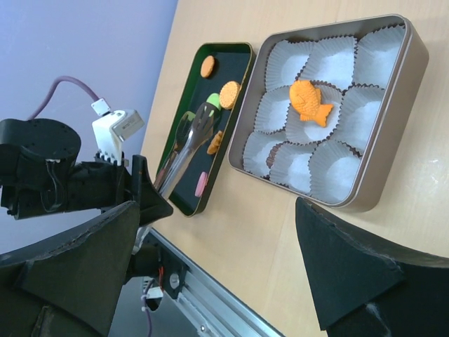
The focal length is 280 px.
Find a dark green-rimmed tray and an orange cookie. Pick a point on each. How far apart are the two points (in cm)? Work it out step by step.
Dark green-rimmed tray: at (234, 57), depth ~ 49.8 cm
Orange cookie: at (229, 90), depth ~ 46.9 cm
Gap across the image ~ 6.9 cm
Depth gap = 49.8 - 46.9 = 2.9 cm
Total distance = sqrt(gap across the image**2 + depth gap**2) = sqrt(6.9**2 + 2.9**2) = 7.5 cm
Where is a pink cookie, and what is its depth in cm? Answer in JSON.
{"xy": [203, 178], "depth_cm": 47.7}
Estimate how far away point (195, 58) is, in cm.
57.0
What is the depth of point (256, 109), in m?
0.392
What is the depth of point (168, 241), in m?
0.569
